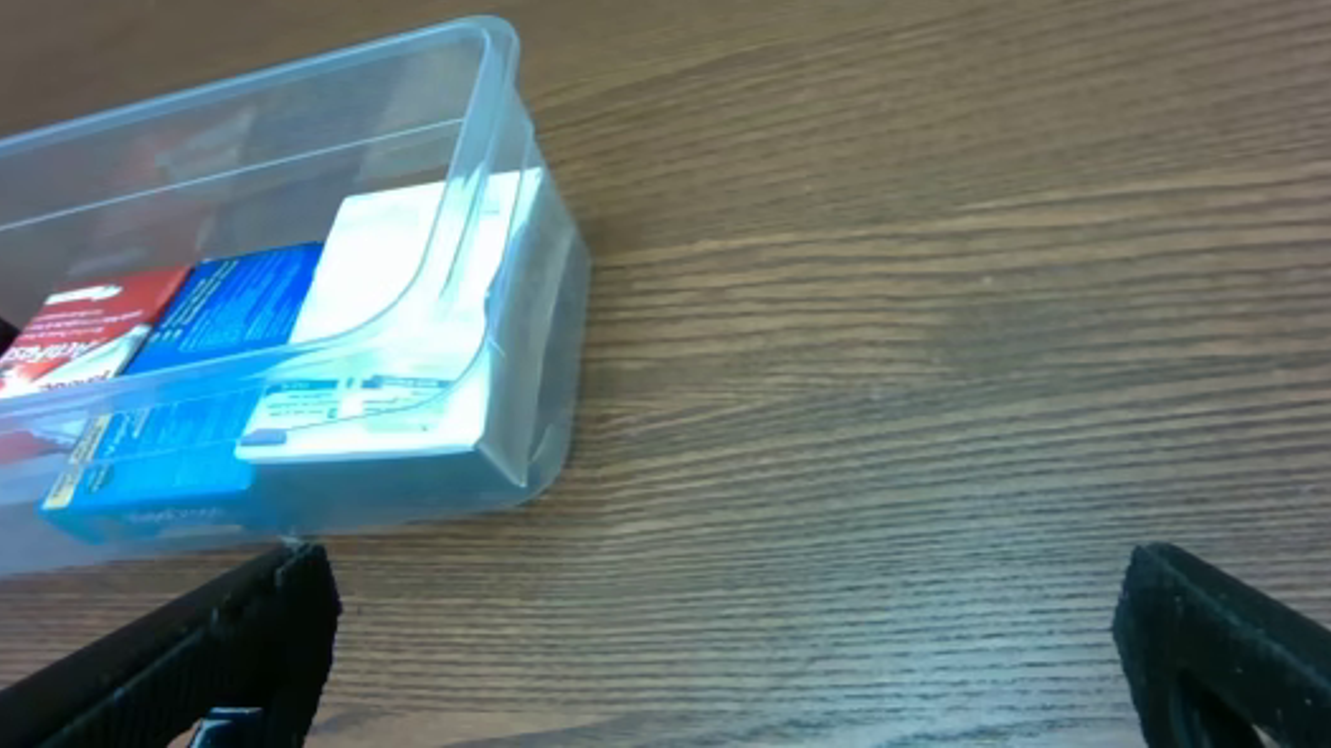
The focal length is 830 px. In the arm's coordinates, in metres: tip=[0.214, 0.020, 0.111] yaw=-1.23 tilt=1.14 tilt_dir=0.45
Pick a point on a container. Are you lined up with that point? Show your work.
Container: at (211, 173)
Where the gripper would land if lowered vertically: below the picture
Offset right in the picture ~ -0.213 m
Offset up in the picture ~ 0.196 m
Picture right, in the arm's axes = (cos(yaw), sin(yaw)) = (cos(-1.23), sin(-1.23)) = (0.334, -0.942)
Picture up, in the arm's axes = (-sin(yaw), cos(yaw)) = (0.942, 0.334)
Move = offset right * picture right + offset up * picture up = -0.213 * (0.334, -0.942) + 0.196 * (0.942, 0.334) = (0.113, 0.266) m
Goal = tip + move = (0.214, 0.020) + (0.113, 0.266) = (0.327, 0.286) m
Distance to move = sqrt(0.113**2 + 0.266**2) = 0.289 m
Lined up (within 0.02 m)? 0.289 >= 0.02, so no
